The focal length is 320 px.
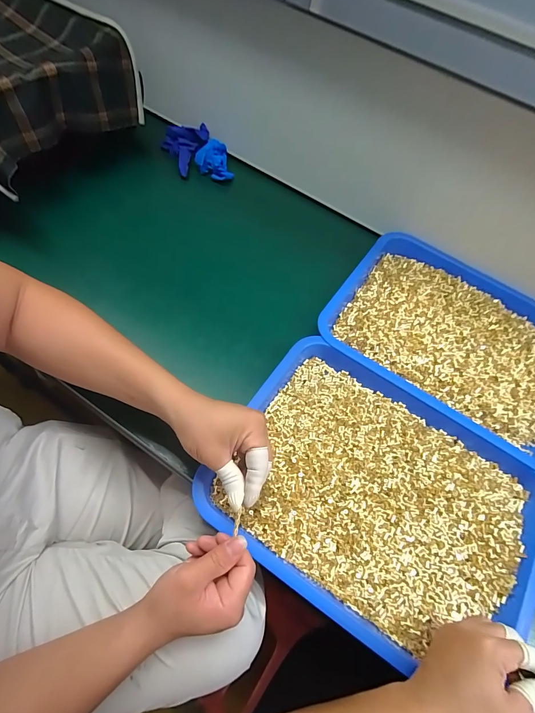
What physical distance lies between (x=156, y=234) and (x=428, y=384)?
0.521 metres

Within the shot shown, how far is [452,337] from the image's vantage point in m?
0.538

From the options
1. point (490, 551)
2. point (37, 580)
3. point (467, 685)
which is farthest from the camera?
point (490, 551)

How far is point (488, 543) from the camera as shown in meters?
0.374

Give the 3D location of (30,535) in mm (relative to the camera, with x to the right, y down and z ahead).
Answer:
(-290, 222, 341)

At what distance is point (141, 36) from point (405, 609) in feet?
3.233

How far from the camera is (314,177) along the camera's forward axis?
0.718 m

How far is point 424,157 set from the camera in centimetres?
64.1

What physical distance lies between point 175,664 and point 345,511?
242mm

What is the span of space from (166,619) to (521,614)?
1.252 feet

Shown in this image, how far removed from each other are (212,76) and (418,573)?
0.837m

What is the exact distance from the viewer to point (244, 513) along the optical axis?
1.149ft

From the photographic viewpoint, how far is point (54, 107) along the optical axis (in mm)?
516

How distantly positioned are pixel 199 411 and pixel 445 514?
0.329m

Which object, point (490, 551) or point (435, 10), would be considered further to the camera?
point (435, 10)

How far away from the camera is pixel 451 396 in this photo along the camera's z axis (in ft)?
1.568

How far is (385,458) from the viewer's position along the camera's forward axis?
0.415m

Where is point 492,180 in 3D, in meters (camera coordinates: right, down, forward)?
(0.388, -0.291, 0.661)

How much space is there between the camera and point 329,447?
1.361 feet

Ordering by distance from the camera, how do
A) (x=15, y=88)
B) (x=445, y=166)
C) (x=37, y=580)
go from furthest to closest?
(x=445, y=166), (x=15, y=88), (x=37, y=580)

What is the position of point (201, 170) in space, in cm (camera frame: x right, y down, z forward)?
(-13.4, -34.2, 68.6)

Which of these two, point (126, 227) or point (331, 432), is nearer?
point (331, 432)

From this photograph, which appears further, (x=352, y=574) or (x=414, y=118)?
(x=414, y=118)
